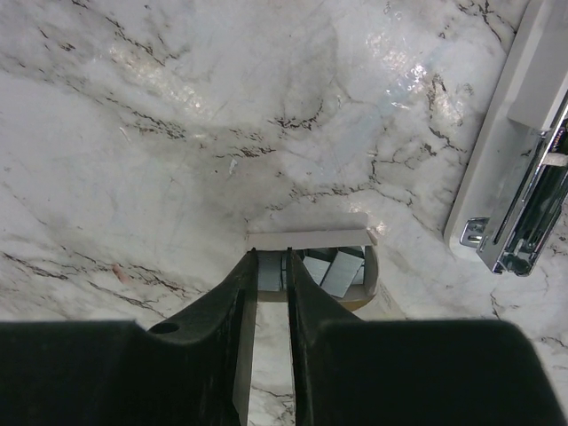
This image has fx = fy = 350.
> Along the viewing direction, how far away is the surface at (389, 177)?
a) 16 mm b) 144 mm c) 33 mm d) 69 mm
b) 144 mm
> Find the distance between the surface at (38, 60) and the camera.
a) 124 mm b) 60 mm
a) 124 mm
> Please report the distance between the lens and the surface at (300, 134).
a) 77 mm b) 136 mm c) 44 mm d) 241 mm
b) 136 mm
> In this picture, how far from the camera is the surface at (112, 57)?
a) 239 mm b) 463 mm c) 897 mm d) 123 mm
d) 123 mm
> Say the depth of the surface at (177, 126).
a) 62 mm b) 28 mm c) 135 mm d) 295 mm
c) 135 mm
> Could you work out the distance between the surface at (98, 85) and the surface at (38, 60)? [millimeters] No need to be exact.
22 mm
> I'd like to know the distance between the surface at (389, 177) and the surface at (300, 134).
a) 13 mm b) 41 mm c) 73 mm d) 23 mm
b) 41 mm
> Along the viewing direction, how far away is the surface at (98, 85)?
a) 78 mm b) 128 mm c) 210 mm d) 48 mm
b) 128 mm
